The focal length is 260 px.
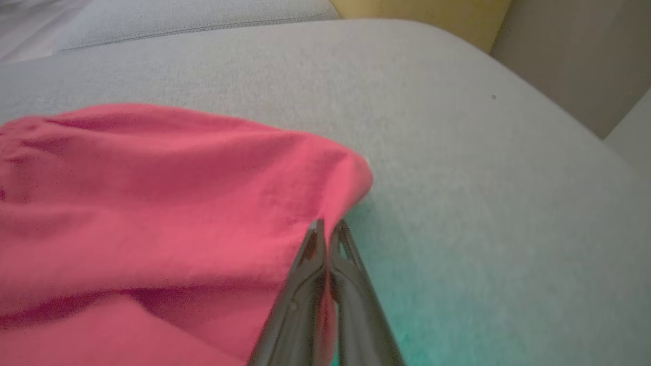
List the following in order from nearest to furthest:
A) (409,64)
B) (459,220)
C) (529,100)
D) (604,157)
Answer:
(459,220) < (604,157) < (529,100) < (409,64)

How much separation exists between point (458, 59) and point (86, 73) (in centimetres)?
36.5

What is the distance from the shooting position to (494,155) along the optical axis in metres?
0.181

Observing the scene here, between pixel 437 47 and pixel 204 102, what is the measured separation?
0.252m

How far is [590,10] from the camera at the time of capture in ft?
1.351

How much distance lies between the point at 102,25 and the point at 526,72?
799 mm

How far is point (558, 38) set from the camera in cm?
46.7

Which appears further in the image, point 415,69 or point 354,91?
point 415,69

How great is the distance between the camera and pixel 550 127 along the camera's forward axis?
20.7 cm

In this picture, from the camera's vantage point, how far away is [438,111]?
0.696 feet

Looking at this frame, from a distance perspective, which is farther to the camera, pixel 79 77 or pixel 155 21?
pixel 155 21

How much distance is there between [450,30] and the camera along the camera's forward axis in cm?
53.1

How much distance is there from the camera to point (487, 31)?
0.554 meters

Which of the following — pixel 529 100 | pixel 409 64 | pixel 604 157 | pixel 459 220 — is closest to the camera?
pixel 459 220

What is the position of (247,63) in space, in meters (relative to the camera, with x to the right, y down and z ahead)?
(-0.077, -0.117, 0.268)

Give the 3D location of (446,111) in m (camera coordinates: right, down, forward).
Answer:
(0.096, -0.056, 0.213)

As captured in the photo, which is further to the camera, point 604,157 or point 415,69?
point 415,69

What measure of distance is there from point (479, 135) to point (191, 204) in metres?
0.197

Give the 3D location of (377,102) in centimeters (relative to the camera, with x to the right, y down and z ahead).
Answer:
(4.2, -6.5, 21.9)

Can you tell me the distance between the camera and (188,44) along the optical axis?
302mm

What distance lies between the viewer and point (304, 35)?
32.9cm

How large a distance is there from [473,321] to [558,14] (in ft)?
1.983

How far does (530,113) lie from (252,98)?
0.230m
